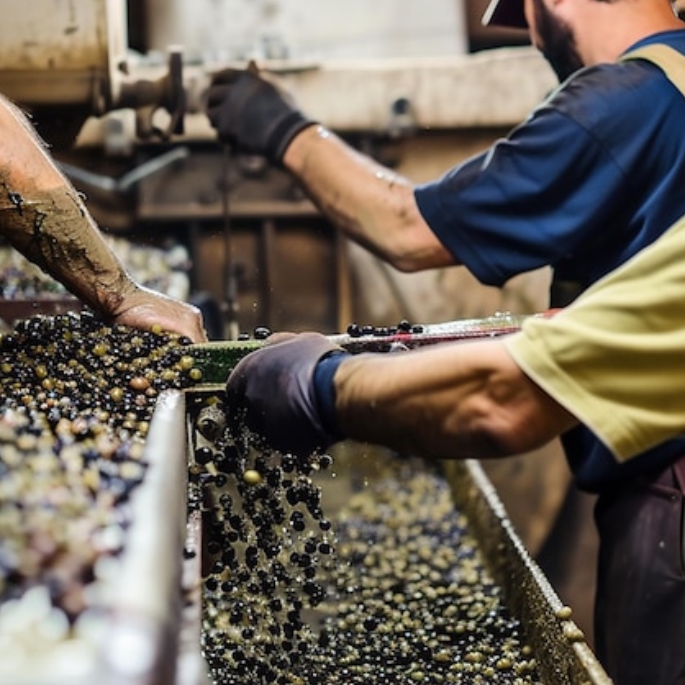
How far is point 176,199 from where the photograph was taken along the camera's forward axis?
5.43 meters

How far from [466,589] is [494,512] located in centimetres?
30

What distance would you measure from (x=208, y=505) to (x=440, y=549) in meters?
1.55

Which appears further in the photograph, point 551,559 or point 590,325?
point 551,559

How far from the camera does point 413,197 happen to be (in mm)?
3368

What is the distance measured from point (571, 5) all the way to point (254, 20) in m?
3.55

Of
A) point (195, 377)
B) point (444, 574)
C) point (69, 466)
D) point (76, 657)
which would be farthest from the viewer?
point (444, 574)

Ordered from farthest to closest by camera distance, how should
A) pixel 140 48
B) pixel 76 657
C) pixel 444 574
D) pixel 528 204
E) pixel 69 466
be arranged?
pixel 140 48, pixel 444 574, pixel 528 204, pixel 69 466, pixel 76 657

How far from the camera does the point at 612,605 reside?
9.19 feet

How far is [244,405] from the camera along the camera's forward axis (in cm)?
232

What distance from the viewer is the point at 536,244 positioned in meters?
2.99

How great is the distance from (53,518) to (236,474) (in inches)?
45.4

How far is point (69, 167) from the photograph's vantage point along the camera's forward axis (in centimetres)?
530

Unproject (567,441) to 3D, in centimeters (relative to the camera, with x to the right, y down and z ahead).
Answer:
(61, 27, 297)

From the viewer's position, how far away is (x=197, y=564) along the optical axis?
176cm

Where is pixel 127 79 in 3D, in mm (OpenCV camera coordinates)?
(-855, -1044, 4229)

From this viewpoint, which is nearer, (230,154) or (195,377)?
(195,377)

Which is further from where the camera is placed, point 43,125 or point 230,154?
point 230,154

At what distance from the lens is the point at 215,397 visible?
2437mm

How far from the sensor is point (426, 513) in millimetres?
4260

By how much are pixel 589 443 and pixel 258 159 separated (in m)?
3.00

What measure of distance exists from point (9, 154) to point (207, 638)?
4.62ft

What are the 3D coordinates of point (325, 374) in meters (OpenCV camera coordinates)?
(-0.03, 0.06, 2.15)
